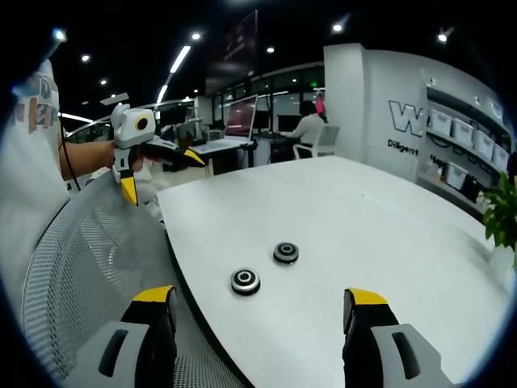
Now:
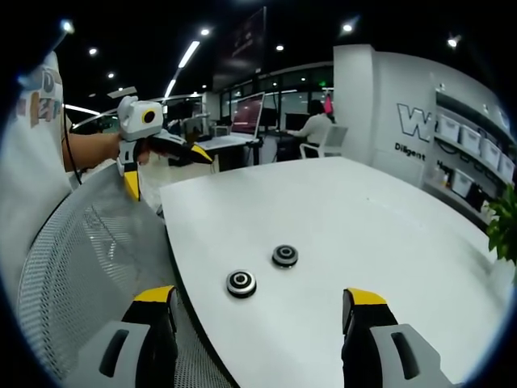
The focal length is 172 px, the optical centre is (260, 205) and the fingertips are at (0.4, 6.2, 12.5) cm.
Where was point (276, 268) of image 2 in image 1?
[278, 265]
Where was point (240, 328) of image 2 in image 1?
[246, 325]
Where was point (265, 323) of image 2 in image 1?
[270, 319]
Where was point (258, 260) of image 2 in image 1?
[260, 258]
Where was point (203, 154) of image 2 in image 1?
[196, 159]
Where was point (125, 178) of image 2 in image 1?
[122, 184]
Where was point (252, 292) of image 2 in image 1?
[256, 290]
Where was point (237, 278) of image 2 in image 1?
[241, 276]
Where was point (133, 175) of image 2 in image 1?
[130, 181]
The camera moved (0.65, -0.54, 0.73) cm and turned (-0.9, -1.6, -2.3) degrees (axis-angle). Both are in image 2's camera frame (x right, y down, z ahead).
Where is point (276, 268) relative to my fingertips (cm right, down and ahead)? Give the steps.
In image 1: (278, 265)
Lens distortion: small
Without the rotation = (278, 265) rotated by (0.9, 1.6, 2.3) degrees = (280, 263)
Shift in y = 263 - 268 = -5 px, too small to triangulate
Depth: about 26.7 cm
Right of the camera: about 2.6 cm
Down from the camera: about 10.4 cm
From the fingertips = (right, down, depth) - fingertips = (2.6, 10.4, 26.7) - (0.4, 6.2, 12.5) = (2.2, 4.2, 14.2) cm
Between the fingers? no
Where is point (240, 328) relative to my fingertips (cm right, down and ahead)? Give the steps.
In image 1: (246, 325)
Lens distortion: too large to triangulate
Depth: about 17.5 cm
Right of the camera: about -2.6 cm
Down from the camera: about 15.6 cm
From the fingertips = (right, down, depth) - fingertips = (-2.6, 15.6, 17.5) - (0.4, 6.2, 12.5) = (-3.0, 9.4, 5.0) cm
Between the fingers? no
